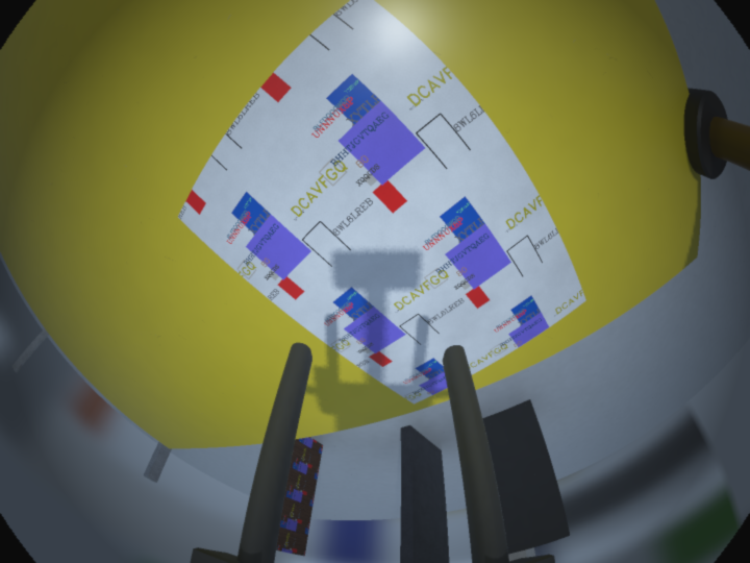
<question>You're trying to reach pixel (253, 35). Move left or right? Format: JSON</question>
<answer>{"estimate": "left"}</answer>
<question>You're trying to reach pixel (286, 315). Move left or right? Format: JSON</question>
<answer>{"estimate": "left"}</answer>
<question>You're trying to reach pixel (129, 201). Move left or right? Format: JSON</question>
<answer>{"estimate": "left"}</answer>
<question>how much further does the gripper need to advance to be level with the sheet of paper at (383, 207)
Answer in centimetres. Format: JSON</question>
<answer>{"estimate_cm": 8.9}</answer>
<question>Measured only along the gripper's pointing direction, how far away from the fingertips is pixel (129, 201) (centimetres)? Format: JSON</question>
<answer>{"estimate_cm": 9.7}</answer>
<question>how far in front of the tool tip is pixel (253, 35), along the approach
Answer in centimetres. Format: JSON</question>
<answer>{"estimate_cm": 9.6}</answer>
